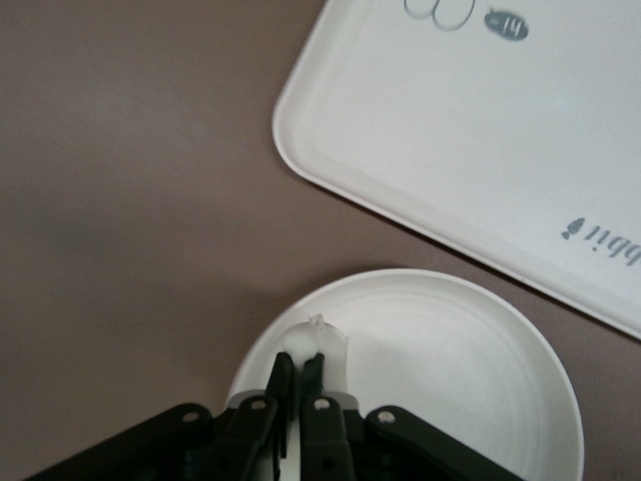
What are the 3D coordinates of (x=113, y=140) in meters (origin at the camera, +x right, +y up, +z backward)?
(-0.131, 0.065, -0.241)

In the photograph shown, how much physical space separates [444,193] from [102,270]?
216mm

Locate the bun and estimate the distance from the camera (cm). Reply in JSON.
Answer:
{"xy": [312, 336], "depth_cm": 16.2}

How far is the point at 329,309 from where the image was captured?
0.216 m

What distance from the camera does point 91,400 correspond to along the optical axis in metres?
0.241

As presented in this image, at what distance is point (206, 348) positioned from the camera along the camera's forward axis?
0.785 ft

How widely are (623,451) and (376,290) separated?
0.183 metres

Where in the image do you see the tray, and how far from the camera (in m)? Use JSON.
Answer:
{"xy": [430, 139], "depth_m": 0.235}

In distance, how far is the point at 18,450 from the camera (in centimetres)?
24.2

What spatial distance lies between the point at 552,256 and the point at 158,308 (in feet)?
0.798

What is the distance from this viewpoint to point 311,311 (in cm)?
21.3

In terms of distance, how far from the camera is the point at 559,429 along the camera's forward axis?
220 millimetres

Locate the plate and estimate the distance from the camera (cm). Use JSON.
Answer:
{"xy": [471, 391], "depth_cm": 22.9}

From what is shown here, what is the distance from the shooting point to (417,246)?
0.237 meters

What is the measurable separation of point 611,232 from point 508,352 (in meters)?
0.097

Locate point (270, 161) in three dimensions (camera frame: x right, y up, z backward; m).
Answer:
(-0.032, 0.051, -0.239)

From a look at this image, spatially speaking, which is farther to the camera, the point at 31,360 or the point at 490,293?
the point at 31,360

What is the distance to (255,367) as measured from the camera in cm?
21.1
